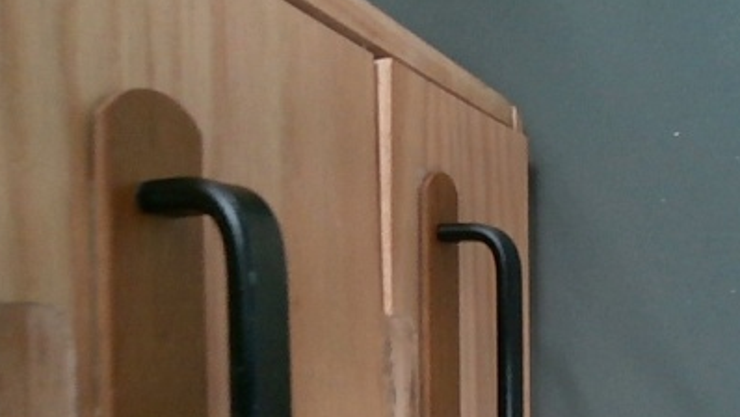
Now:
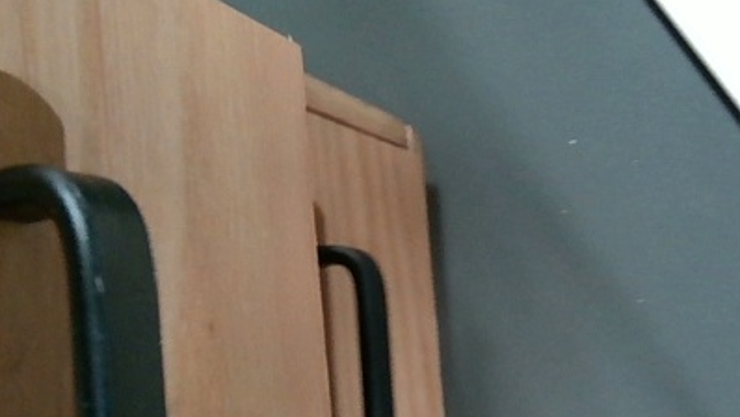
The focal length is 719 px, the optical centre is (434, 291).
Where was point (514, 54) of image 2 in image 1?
[623, 44]
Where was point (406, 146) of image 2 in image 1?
[512, 127]
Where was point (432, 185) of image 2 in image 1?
[532, 165]
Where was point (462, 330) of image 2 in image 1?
[552, 306]
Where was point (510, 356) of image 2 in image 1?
[599, 333]
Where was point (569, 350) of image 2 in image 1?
[658, 332]
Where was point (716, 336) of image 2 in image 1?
out of view
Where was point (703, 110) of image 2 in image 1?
out of view
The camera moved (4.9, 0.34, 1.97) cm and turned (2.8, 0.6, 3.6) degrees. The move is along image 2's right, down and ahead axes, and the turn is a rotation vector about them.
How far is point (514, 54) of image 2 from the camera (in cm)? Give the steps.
Same point in image 1: (623, 44)
Lens distortion: small
Without the rotation = (623, 44) rotated by (-2.8, -0.6, -3.6) degrees = (598, 72)
Disparity in x = 598 - 514 = 84 px
Pixels from centre = 598 - 434 = 164 px
Depth = (focal length · move right - pixels from centre · move ahead) / disparity = (719 · 4.9 - 164 · 1.97) / 84 = (3523.1 - 323.08) / 84 = 3200.02 / 84 = 38.1 cm
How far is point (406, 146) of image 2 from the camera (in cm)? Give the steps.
Same point in image 1: (512, 127)
Lens distortion: small
Without the rotation = (512, 127) rotated by (-2.8, -0.6, -3.6) degrees = (494, 159)
Disparity in x = 494 - 406 = 88 px
Pixels from centre = 494 - 434 = 60 px
Depth = (focal length · move right - pixels from centre · move ahead) / disparity = (719 · 4.9 - 60 · 1.97) / 88 = (3523.1 - 118.2) / 88 = 3404.9 / 88 = 38.7 cm
